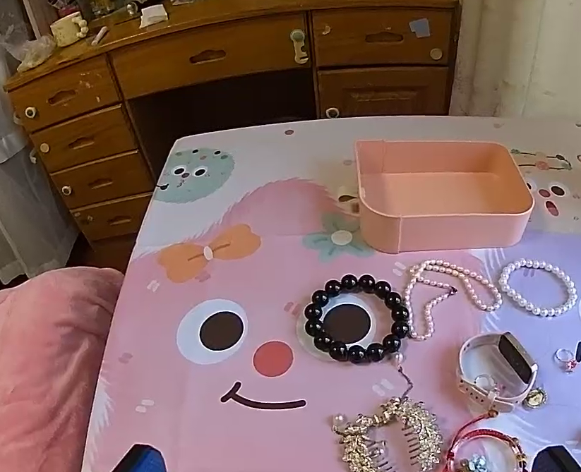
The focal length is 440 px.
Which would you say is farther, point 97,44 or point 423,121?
point 97,44

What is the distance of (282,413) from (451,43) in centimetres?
95.4

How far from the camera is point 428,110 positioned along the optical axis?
1.073m

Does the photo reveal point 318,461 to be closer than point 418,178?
Yes

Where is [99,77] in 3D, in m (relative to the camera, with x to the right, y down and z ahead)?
(-0.493, -0.427, 0.996)

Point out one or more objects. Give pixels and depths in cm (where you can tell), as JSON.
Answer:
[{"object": "empty pink box", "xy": [440, 194], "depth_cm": 46.4}, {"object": "white watch", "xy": [498, 370], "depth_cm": 30.9}, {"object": "pearl bracelet", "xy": [538, 288]}, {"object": "black bead bracelet", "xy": [356, 317]}, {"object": "red cord bracelet", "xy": [483, 468]}, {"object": "wooden desk", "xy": [241, 53], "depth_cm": 98.2}]

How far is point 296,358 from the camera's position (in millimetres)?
347

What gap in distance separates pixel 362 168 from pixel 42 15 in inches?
48.77

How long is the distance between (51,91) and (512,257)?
1.140m

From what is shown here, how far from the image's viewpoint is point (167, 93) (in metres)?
1.123

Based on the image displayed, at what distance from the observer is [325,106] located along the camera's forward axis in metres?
1.083

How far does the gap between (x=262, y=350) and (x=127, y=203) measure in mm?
1075

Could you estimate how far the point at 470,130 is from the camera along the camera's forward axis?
557 mm

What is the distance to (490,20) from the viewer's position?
736 millimetres

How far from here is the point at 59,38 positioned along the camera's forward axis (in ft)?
3.351

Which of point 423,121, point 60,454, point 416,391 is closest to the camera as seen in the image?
point 416,391

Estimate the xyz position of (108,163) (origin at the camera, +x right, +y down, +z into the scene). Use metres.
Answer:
(-0.529, -0.230, 1.184)

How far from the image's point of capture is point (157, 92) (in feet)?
3.533
